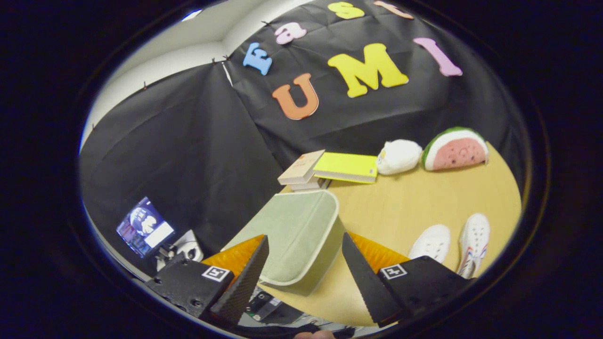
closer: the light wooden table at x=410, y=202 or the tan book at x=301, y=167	the light wooden table
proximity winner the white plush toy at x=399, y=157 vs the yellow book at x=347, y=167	the white plush toy
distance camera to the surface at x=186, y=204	77.8 centimeters
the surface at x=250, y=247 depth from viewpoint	11.2 centimeters
